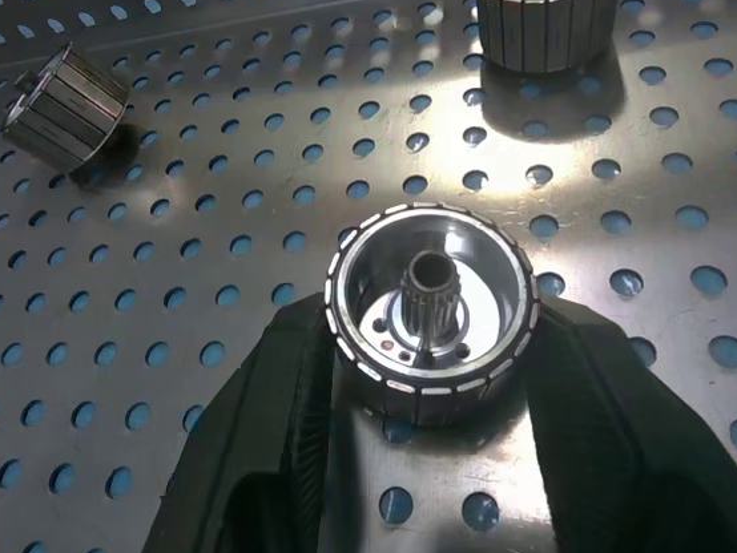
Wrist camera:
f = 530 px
From where the picture was taken, the metal rollers located at (431, 307) are about 92 mm away.
Relative to the camera, the point at (639, 32) sits at a depth of 151 mm.
The image puts the point at (96, 85) at a depth of 166 mm.
From where the picture was taken, the point at (530, 103) is about 147 mm away.
